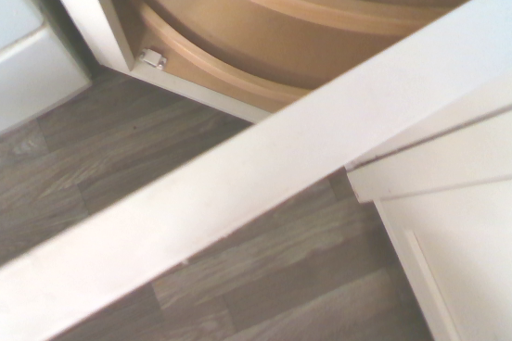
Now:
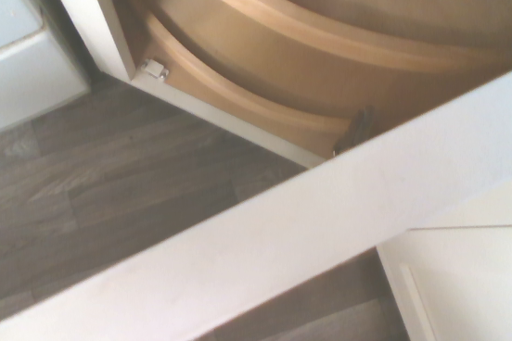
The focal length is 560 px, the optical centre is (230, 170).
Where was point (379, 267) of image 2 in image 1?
[385, 236]
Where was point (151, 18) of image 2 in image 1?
[145, 7]
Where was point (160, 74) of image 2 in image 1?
[158, 63]
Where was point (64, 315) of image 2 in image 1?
[121, 221]
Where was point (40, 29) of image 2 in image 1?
[41, 26]
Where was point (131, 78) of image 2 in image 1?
[130, 69]
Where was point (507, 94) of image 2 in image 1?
[470, 18]
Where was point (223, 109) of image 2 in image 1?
[221, 93]
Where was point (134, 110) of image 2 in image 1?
[135, 101]
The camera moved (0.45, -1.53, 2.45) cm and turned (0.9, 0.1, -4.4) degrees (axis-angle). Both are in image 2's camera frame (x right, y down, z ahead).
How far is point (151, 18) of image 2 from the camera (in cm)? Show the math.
Same point in image 1: (145, 7)
Lens distortion: small
Corrected for the turn = (145, 7) rotated by (-0.9, -0.1, 4.4) degrees = (157, 10)
Shift in y = 10 - 18 = -8 px, too small to triangulate
Depth by eye: about 77.5 cm
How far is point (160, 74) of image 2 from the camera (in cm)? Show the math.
Same point in image 1: (158, 63)
Lens distortion: small
Corrected for the turn = (158, 63) rotated by (-0.9, -0.1, 4.4) degrees = (165, 67)
Shift in y = 67 - 74 = -7 px, too small to triangulate
Depth by eye: about 82.9 cm
